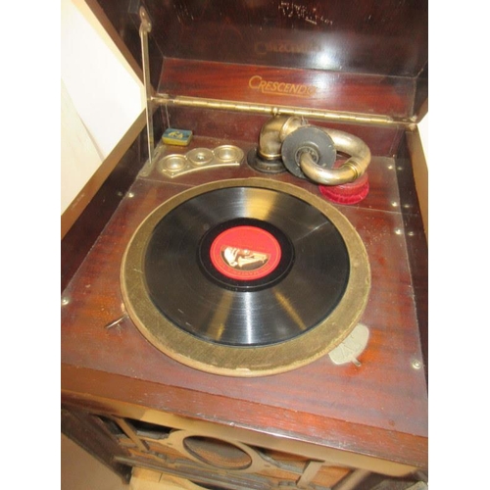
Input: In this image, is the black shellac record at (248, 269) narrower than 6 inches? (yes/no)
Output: no
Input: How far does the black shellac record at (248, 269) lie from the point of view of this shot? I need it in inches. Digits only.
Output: 25.5
